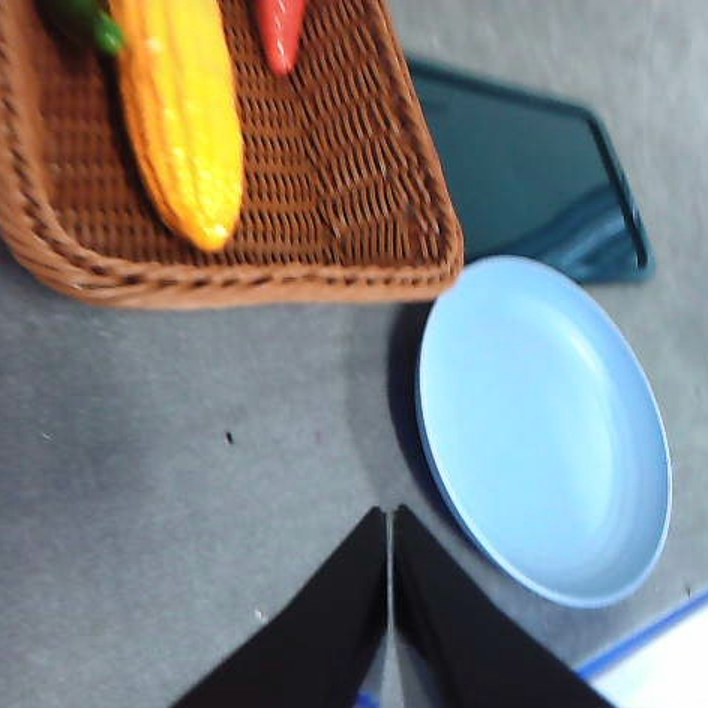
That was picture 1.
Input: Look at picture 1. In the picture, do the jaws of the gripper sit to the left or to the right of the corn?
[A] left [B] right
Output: [B]
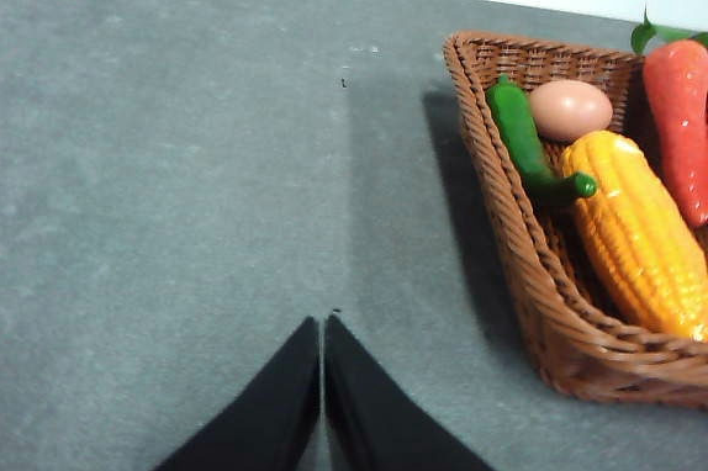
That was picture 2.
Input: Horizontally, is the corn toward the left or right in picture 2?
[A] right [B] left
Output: [A]
